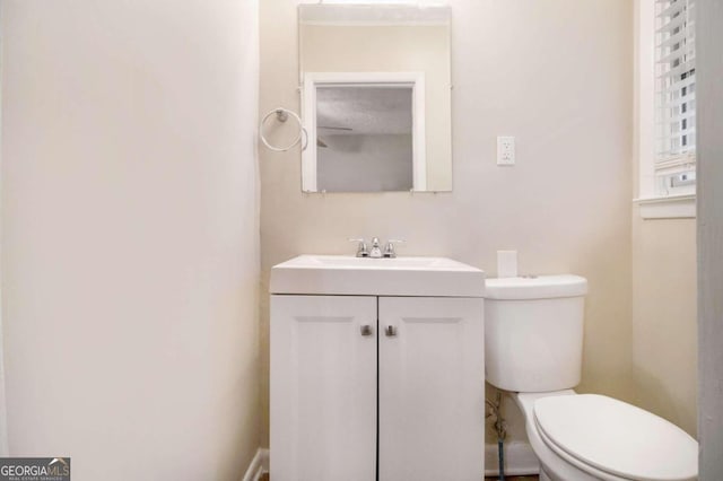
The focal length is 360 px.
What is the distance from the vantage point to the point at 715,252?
0.43m

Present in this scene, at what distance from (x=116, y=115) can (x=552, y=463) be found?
4.07 feet

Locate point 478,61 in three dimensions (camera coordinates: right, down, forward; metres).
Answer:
(0.47, -0.73, 1.44)

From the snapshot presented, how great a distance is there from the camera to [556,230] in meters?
1.43

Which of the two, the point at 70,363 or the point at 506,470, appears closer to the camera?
the point at 70,363

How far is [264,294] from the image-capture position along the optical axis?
4.77ft

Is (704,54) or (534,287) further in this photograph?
(534,287)

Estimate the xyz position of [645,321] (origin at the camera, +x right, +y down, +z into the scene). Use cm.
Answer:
(110, 31, 137)

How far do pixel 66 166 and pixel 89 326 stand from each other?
0.83 feet

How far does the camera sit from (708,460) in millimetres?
443

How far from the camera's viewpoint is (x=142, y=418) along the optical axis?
2.26 feet

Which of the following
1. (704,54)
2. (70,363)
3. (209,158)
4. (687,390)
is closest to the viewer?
(704,54)

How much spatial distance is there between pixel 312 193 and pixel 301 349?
65 centimetres

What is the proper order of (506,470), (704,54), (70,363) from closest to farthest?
1. (704,54)
2. (70,363)
3. (506,470)

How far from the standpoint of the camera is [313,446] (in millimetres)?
1058

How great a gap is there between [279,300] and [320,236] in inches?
17.4

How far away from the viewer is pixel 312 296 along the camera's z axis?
3.48ft

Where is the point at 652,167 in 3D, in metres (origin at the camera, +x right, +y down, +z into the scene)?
(1.11, -0.28, 1.36)

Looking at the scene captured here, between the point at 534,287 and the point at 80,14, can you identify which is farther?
the point at 534,287

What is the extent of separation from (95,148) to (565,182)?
60.0 inches

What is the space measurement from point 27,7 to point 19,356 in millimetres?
453

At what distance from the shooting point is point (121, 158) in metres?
0.64

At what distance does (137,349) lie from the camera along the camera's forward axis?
2.21ft
